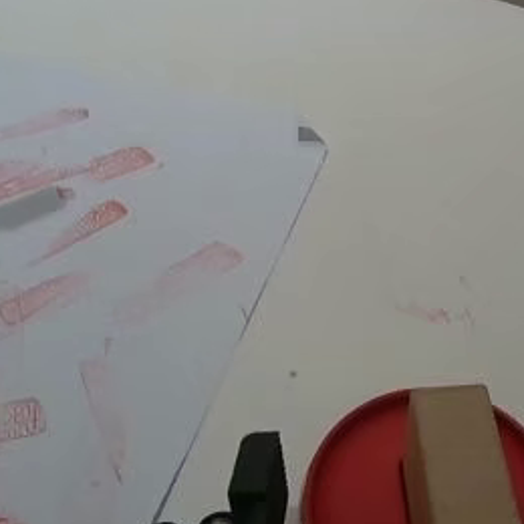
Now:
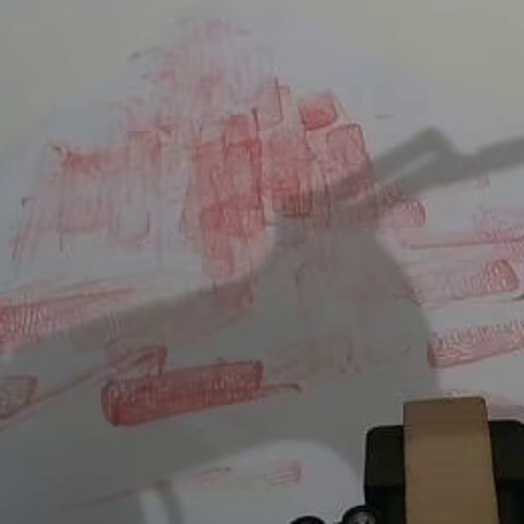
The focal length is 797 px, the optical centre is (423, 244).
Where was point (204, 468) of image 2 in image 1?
out of view
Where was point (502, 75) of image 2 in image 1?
out of view
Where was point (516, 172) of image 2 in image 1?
out of view
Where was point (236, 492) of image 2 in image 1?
out of view
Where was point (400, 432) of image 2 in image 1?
out of view
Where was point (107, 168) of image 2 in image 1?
out of view
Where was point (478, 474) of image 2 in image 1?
out of view
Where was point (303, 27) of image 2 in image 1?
out of view
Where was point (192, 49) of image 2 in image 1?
out of view
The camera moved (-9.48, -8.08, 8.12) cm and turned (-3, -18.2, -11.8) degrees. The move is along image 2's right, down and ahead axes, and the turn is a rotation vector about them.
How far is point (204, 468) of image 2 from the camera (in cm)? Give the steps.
In image 1: out of view, so can't triangulate
Depth ≈ 19.6 cm
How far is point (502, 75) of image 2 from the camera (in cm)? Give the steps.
In image 1: out of view, so can't triangulate
Depth ≈ 28.4 cm
